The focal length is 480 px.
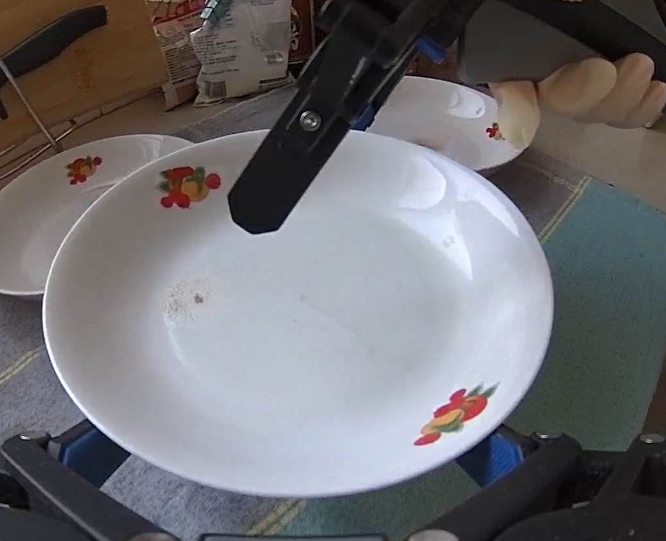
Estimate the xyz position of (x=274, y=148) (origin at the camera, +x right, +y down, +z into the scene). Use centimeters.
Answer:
(-1.5, -3.3, 12.5)

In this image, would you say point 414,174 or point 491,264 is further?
point 414,174

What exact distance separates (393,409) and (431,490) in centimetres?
6.3

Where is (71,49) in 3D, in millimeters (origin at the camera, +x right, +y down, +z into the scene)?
(-216, -189, 328)

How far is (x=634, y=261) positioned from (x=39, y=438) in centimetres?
34.4

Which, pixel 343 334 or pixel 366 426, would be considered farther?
pixel 343 334

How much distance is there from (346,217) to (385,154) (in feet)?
0.115

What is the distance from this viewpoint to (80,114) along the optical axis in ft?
1.150

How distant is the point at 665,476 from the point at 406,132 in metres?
0.374

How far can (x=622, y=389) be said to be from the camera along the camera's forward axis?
211 mm

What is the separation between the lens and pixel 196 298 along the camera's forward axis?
0.177m

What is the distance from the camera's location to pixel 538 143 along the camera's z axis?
41.1 centimetres

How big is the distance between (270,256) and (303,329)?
4.1 cm

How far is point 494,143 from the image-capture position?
374 millimetres

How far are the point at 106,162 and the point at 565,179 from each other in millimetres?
374

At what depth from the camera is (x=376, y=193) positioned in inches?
8.43

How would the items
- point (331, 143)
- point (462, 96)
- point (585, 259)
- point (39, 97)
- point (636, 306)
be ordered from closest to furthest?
point (331, 143) → point (636, 306) → point (585, 259) → point (39, 97) → point (462, 96)

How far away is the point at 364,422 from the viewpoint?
139 millimetres

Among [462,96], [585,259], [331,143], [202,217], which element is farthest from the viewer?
[462,96]

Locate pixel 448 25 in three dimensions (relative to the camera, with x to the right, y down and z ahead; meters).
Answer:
(0.042, -0.086, 0.149)

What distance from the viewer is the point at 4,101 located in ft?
0.980

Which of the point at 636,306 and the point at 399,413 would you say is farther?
the point at 636,306

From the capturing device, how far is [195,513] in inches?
6.58
